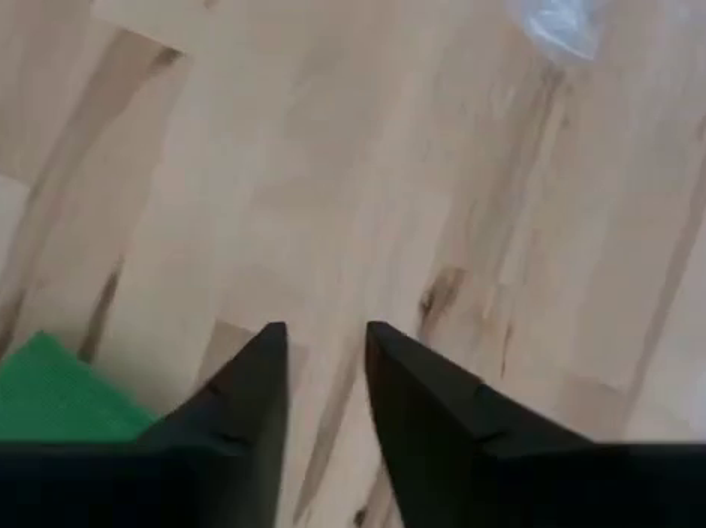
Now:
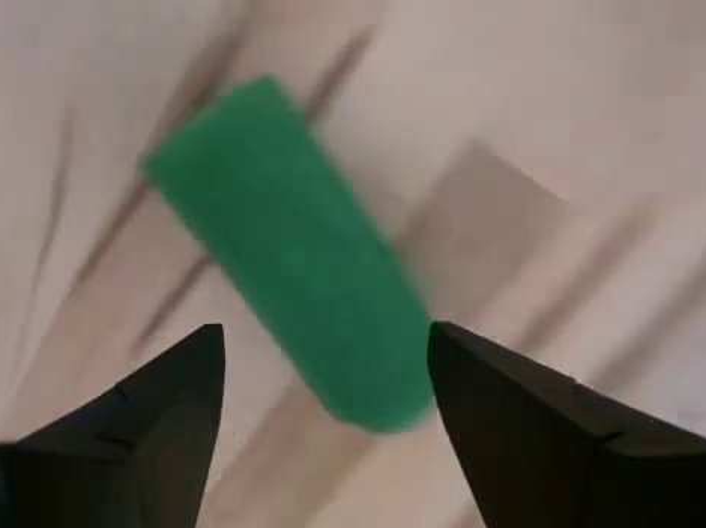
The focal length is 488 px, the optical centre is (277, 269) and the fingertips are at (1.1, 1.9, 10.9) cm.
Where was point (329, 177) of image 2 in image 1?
[110, 390]
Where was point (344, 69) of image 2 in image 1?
[105, 306]
